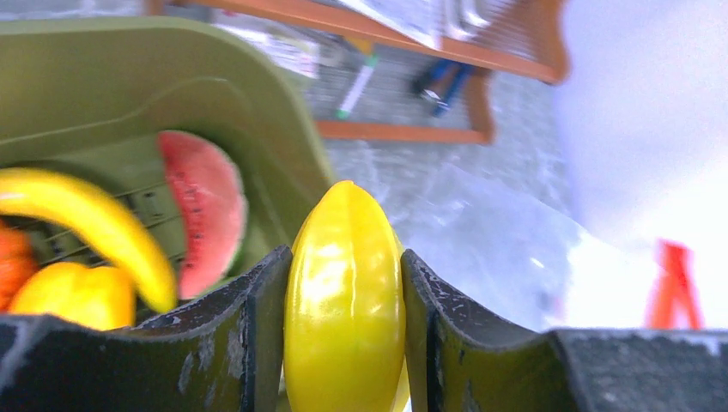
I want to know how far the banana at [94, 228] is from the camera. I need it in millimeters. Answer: approximately 265 mm
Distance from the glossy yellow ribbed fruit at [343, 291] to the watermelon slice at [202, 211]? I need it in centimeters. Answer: approximately 24.4 cm
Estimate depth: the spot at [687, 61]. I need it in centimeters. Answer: approximately 66.0 cm
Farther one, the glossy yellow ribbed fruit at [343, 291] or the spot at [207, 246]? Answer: the spot at [207, 246]
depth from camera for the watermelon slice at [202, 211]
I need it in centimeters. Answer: approximately 32.2 cm
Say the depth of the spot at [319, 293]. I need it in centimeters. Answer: approximately 11.9 cm
